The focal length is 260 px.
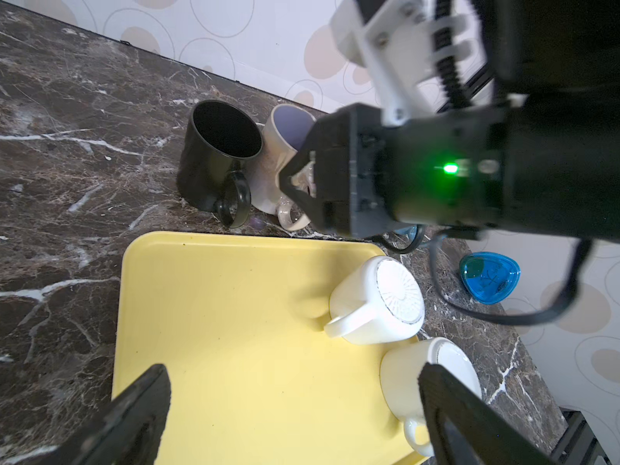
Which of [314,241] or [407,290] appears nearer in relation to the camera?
[407,290]

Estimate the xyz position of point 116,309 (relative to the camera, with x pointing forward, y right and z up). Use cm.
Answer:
(22.8, -17.7, -6.6)

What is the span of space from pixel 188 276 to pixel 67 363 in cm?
11.3

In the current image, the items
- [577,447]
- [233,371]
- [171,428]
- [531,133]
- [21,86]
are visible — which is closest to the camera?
[531,133]

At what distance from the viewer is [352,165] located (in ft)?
0.457

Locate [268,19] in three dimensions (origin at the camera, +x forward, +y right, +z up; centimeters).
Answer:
(46.7, -7.6, 35.9)

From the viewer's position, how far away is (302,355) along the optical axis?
0.301 m

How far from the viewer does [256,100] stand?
0.501 m

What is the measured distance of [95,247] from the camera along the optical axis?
0.793ft

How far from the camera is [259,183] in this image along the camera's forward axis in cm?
33.7

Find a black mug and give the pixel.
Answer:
(221,153)

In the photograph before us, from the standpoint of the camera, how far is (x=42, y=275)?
211 millimetres

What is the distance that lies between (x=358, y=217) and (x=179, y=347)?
20.7cm

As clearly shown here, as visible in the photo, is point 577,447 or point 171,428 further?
point 577,447

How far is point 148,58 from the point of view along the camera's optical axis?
0.400 meters

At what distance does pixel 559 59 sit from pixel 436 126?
0.165ft

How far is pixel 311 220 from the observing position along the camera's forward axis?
177 millimetres

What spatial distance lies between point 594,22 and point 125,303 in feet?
1.027
